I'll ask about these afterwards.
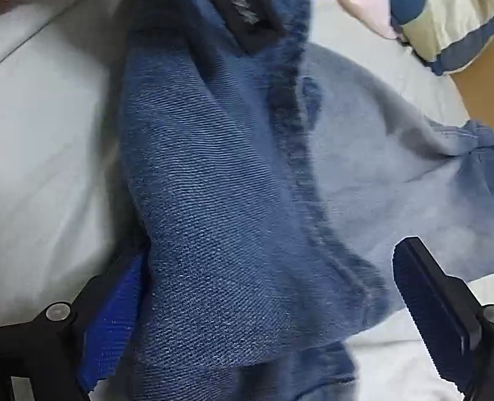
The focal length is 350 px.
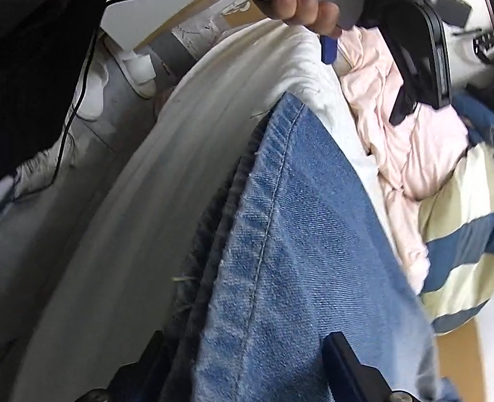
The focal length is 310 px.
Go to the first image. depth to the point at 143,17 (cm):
14.1
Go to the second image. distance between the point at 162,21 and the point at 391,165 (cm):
56.1
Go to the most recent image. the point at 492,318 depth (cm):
87.1
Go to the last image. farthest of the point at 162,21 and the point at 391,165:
point at 391,165
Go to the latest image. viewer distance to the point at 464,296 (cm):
74.7
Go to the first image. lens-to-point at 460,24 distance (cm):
63.7
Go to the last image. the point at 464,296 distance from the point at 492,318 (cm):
36.1
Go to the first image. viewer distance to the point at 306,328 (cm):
12.5
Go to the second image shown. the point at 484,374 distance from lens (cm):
75.7
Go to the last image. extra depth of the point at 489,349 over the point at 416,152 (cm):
14.2
